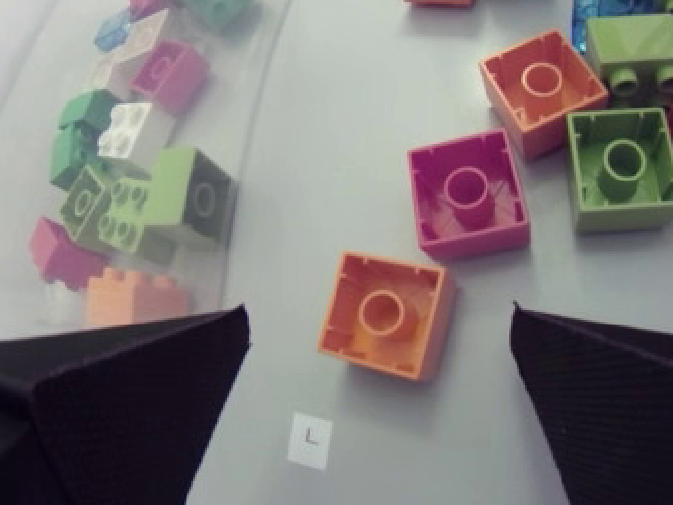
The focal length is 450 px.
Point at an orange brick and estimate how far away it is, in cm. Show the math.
Location: (385, 324)
Opposite edges: (374, 367), (403, 262)
Size in the image = sqrt((403 - 374)^2 + (367 - 262)^2) = 109 px
Physical size ≈ 3.2 cm
Distance = focal length * physical size / size in the image = 450 * 3.2 / 109 = 13.2 cm
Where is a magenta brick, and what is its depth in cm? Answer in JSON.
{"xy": [464, 180], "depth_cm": 13.0}
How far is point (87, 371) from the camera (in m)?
0.044
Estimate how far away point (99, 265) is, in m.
0.108
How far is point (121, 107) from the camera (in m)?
0.115
